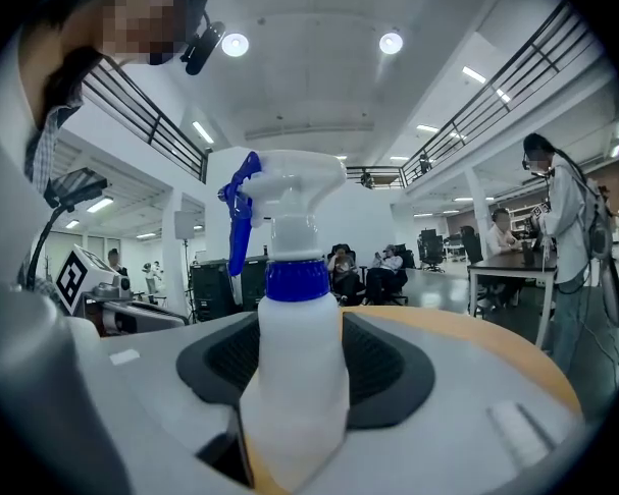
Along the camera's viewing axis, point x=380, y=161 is 5.1 m out.
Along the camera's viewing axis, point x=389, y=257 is 2.3 m out.
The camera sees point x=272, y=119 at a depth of 3.7 m.
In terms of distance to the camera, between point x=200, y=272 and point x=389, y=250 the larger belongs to point x=389, y=250.
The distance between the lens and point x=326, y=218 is 2.6 m.
